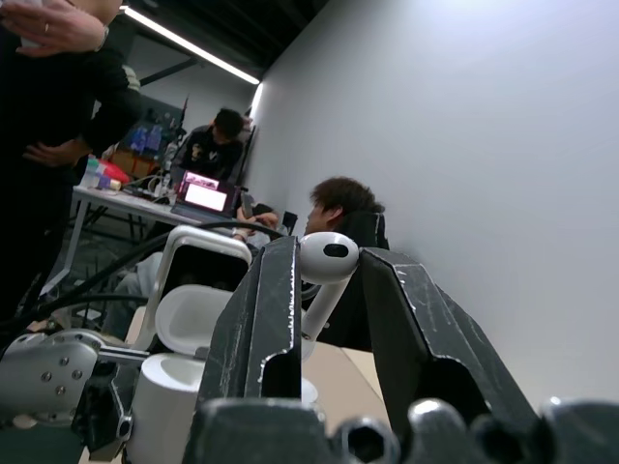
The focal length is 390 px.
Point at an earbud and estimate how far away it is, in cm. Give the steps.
Position in the image: (327, 255)
Edges: (329, 232), (329, 283)
Size in the image = 283 − 232 = 51 px
Physical size ≈ 1.4 cm
Depth = focal length × physical size / size in the image = 390 × 1.4 / 51 = 10.7 cm
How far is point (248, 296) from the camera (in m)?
0.070
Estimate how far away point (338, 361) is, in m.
0.713
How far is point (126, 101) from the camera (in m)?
0.938
